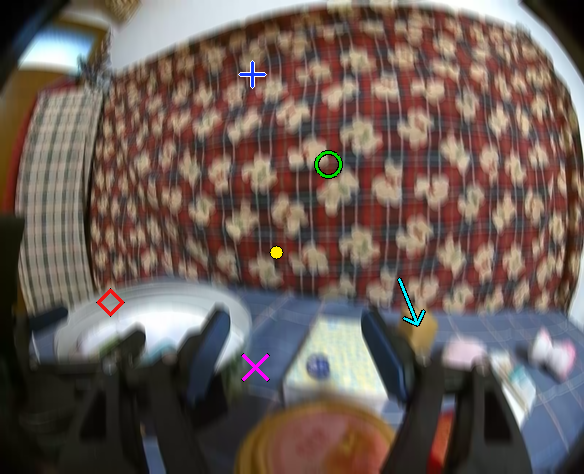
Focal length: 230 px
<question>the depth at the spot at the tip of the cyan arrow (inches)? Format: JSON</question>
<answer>{"answer_in": 10.1}</answer>
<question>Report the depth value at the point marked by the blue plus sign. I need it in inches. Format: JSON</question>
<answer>{"answer_in": 16.0}</answer>
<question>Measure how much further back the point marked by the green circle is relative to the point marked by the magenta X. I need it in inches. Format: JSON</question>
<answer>{"answer_in": 5.4}</answer>
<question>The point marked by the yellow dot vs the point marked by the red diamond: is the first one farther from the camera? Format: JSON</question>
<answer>{"answer": true}</answer>
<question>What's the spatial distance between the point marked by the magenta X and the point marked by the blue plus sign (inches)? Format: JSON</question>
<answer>{"answer_in": 23.2}</answer>
